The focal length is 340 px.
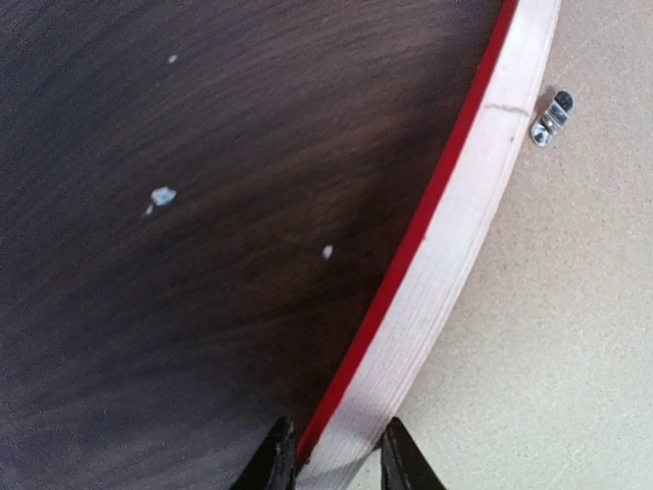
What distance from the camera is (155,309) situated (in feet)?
0.32

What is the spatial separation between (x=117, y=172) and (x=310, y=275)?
0.07m

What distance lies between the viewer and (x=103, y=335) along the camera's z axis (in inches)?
3.86

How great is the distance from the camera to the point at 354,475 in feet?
0.28

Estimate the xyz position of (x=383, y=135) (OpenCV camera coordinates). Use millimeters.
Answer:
(15, -36, 99)

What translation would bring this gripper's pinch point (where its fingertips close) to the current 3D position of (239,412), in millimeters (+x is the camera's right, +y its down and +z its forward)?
(-33, -1, 9)

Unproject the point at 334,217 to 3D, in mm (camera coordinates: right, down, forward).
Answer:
(0, -11, 99)

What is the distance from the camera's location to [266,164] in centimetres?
9.7

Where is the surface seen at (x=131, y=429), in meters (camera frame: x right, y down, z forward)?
(-0.076, 0.064, 0.101)

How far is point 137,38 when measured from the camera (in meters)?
0.09

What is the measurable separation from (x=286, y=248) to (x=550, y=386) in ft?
0.36

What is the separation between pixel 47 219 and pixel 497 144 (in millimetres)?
150

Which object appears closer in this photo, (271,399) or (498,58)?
(498,58)

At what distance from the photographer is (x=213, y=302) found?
9.9 centimetres

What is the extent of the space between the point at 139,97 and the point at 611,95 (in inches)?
7.06

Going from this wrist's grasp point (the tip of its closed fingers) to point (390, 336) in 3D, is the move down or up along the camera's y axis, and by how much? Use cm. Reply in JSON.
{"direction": "up", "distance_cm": 3.3}

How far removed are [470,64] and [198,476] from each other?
0.579 feet

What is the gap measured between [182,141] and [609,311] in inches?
6.59

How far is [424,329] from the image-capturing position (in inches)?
3.28

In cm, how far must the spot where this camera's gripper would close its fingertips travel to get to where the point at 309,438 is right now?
1.0

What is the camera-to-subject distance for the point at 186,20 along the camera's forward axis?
9.2cm

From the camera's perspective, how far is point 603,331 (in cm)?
10.6

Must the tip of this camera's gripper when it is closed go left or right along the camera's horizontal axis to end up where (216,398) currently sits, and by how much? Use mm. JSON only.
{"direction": "left", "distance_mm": 40}
